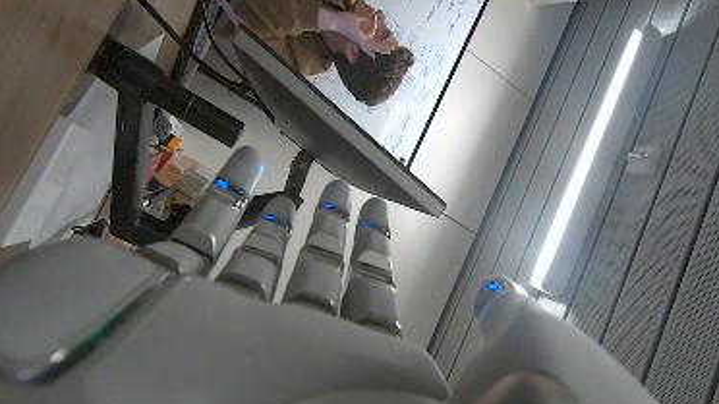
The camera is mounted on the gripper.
camera range to pixel (671, 157) - 156 centimetres
pixel (207, 161) to pixel (397, 26) dist - 110 centimetres
pixel (410, 99) depth estimate - 210 centimetres
pixel (397, 26)/pixel (439, 157) farther from lens - pixel (439, 157)
farther target (pixel (712, 229), pixel (271, 169)) - pixel (271, 169)
camera depth of pixel (207, 161) - 212 centimetres
